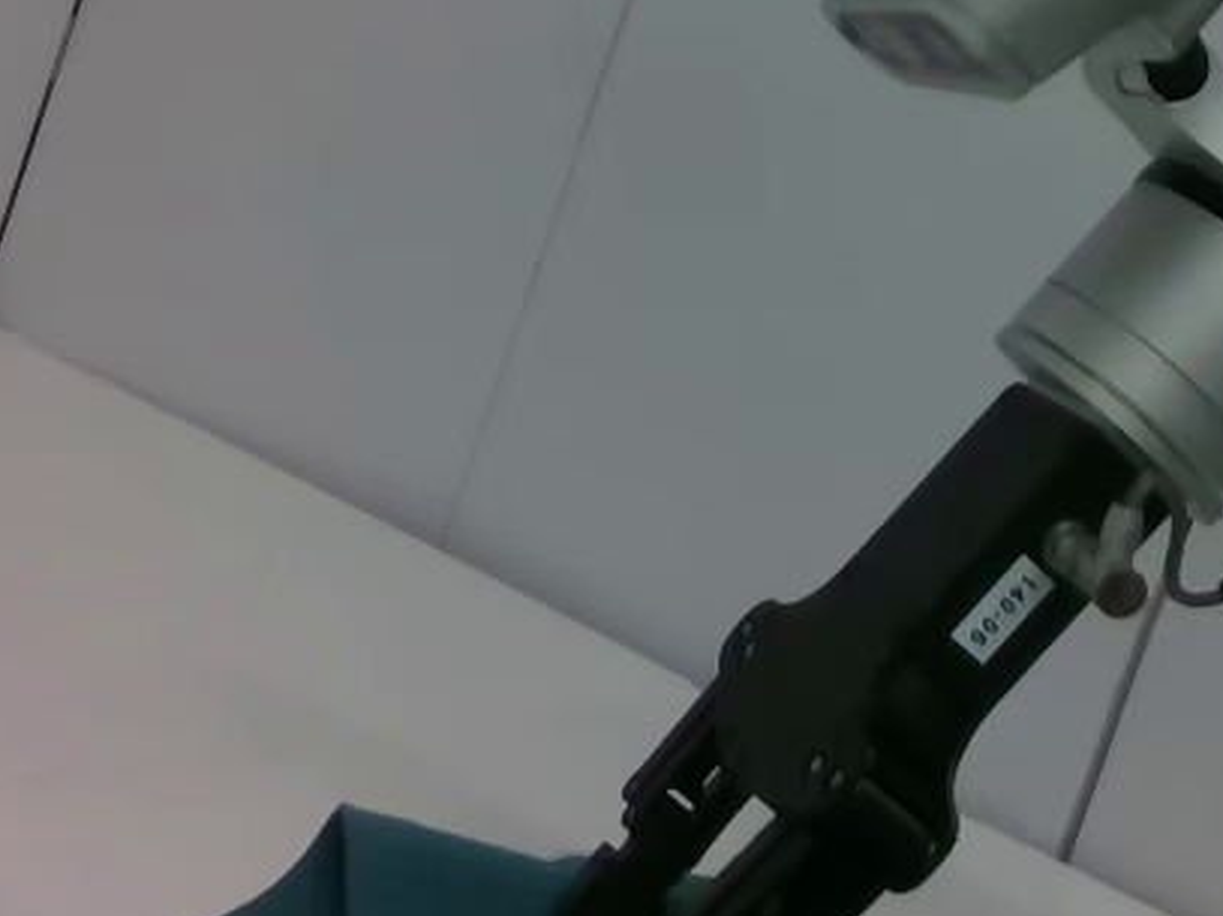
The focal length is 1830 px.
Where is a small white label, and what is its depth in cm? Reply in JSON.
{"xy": [1002, 620], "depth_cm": 41.2}
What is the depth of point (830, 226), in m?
0.966
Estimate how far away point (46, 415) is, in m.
1.015
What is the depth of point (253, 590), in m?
0.825
